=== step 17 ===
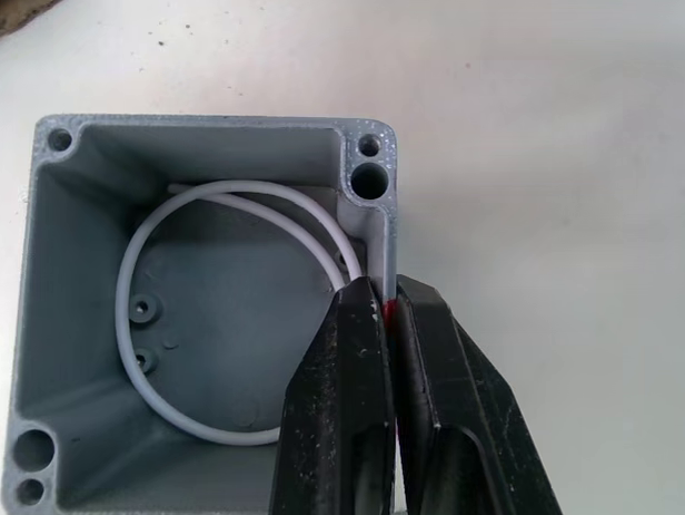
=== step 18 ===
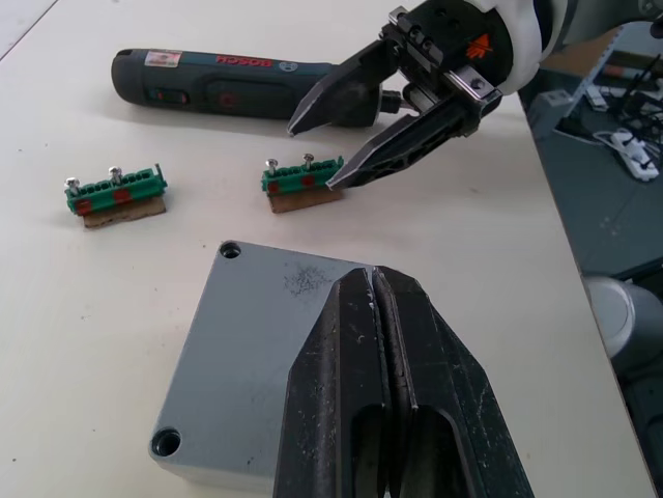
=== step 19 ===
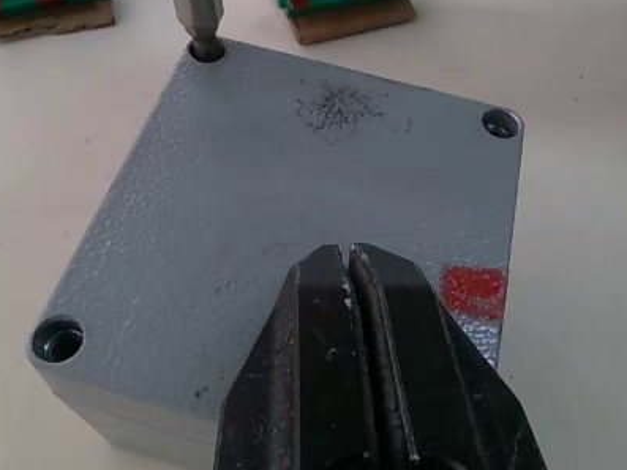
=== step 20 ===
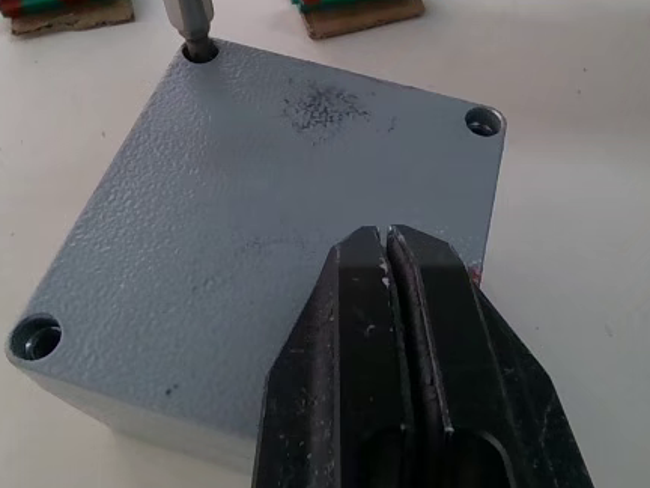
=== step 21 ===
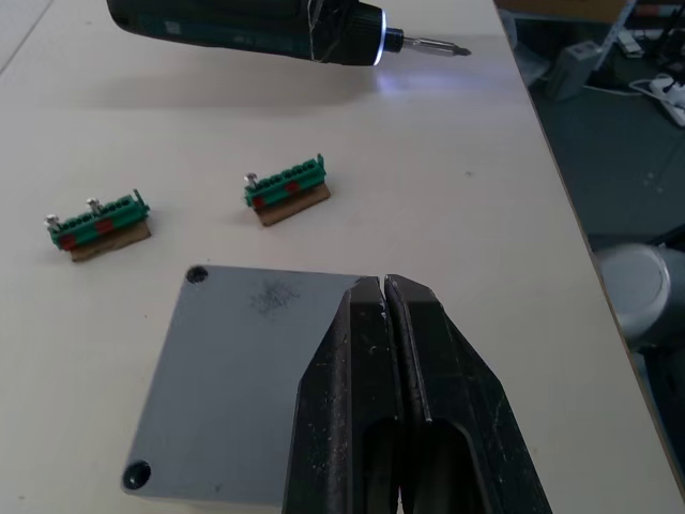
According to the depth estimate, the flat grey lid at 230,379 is 5.3 inches from the camera.
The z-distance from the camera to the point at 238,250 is 9.0 inches.
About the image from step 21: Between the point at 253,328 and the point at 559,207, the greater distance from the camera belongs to the point at 559,207.
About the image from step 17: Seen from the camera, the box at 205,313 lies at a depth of 4.5 inches.
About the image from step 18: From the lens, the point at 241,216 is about 9.1 inches away.
